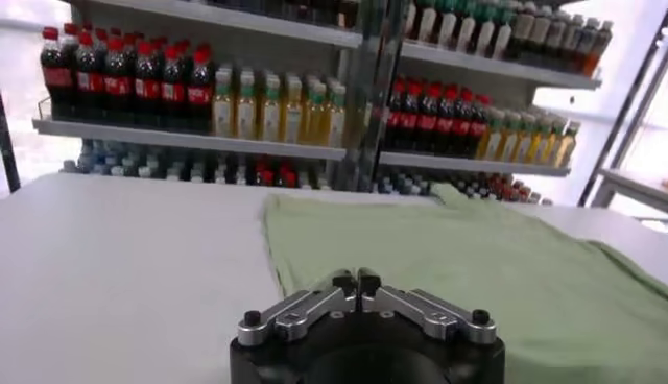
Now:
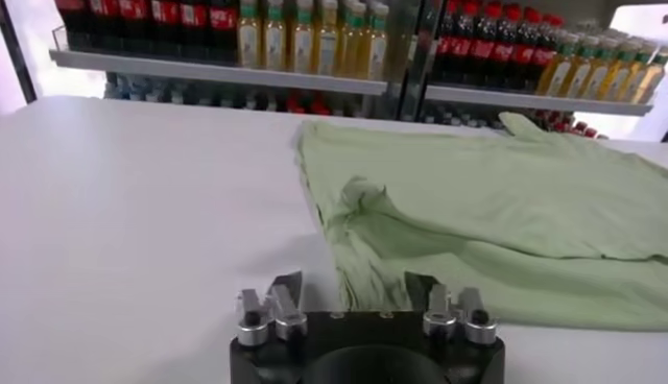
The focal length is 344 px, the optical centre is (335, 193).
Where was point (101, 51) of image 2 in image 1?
[83, 121]
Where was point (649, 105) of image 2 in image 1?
[568, 168]
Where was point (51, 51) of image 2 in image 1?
[34, 120]
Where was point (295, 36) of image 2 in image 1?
[265, 110]
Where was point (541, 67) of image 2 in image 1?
[477, 137]
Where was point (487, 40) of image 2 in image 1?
[431, 115]
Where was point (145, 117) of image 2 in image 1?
[132, 192]
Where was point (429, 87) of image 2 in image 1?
[383, 153]
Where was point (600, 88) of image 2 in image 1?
[528, 154]
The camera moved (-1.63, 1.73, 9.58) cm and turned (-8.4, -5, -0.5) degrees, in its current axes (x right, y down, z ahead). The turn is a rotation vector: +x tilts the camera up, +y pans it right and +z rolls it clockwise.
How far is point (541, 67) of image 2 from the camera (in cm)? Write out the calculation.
Match in image 1: (477, 137)
Lens distortion: small
With the camera's turn undone = (477, 137) rotated by (8.4, 5, 0.5) degrees = (520, 81)
Parallax in x = 520 - 541 = -21 px
Pixels from centre = 520 - 335 = 185 px
Depth = (focal length * move right - pixels from centre * move ahead) / parallax = (344 * (-1.63) - 185 * 9.58) / (-21) = (-560.72 - 1772.3) / (-21) = -2333.02 / (-21) = 111.1 cm
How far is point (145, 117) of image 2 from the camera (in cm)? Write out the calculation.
Match in image 1: (132, 192)
Lens distortion: small
With the camera's turn undone = (132, 192) rotated by (8.4, 5, 0.5) degrees = (169, 141)
Parallax in x = 169 - 145 = 24 px
Pixels from centre = 169 - 335 = -166 px
Depth = (focal length * move right - pixels from centre * move ahead) / parallax = (344 * (-1.63) - (-166) * 9.58) / 24 = (-560.72 - (-1590.28)) / 24 = 1029.56 / 24 = 42.9 cm
